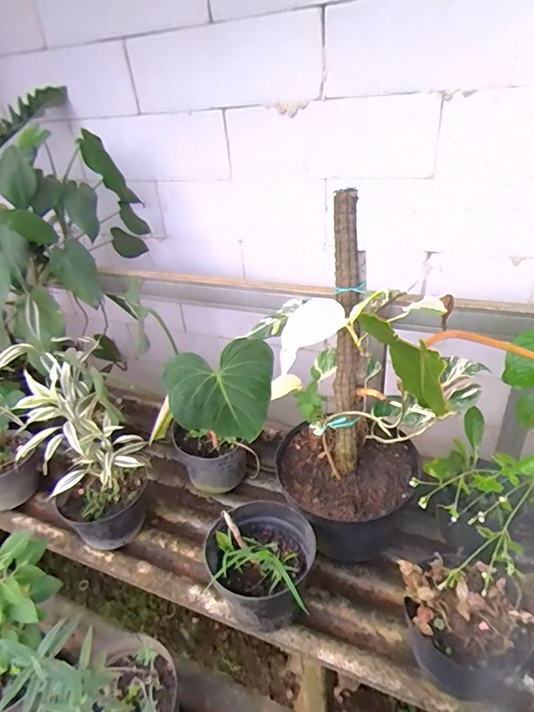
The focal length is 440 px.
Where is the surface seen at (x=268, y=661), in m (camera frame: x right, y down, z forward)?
(0.005, 0.990, 1.434)

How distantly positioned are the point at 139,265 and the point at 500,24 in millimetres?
1273

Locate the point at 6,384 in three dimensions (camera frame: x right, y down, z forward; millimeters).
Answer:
(-648, 72, 1082)

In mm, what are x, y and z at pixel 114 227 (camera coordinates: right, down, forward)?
(-530, -447, 1506)

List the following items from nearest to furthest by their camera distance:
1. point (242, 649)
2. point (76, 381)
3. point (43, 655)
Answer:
point (43, 655) < point (76, 381) < point (242, 649)

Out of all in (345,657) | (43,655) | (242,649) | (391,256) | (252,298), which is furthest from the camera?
(242,649)

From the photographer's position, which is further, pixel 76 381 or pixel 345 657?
pixel 76 381

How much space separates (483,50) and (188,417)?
3.504ft

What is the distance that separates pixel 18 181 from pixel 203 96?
58.2 cm

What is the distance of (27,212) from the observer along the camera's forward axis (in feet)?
3.52

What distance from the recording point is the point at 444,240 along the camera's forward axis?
1.27 metres

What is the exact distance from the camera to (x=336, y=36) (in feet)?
3.65

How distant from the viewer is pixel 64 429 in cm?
82.3

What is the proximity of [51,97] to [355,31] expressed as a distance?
97.9 cm

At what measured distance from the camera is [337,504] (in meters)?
0.82

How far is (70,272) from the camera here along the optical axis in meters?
1.18

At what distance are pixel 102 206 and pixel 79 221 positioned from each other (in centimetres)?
18.5

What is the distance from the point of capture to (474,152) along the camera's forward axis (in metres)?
1.14

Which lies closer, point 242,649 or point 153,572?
point 153,572

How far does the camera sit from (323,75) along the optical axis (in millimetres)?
1157

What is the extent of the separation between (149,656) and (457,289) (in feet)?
3.94

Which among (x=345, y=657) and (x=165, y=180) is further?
(x=165, y=180)

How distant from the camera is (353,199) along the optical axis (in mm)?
671
